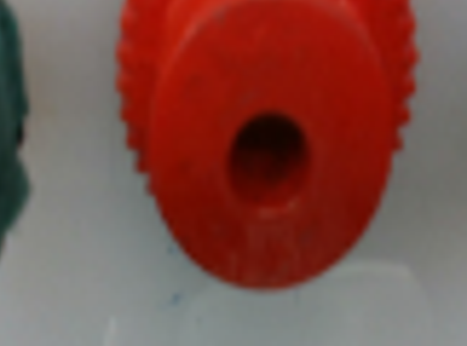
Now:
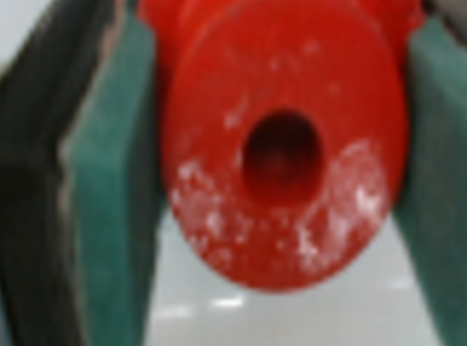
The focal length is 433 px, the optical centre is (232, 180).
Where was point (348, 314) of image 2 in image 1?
out of view
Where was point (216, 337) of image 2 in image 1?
out of view
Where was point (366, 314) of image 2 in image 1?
out of view
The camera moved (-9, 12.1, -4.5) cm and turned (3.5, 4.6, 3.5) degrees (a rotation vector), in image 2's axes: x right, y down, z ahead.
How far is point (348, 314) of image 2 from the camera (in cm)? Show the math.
Match in image 1: out of view, so can't triangulate
Depth by eye ≈ 38.7 cm
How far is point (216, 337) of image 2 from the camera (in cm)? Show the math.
Match in image 1: out of view, so can't triangulate
Depth by eye ≈ 39.6 cm
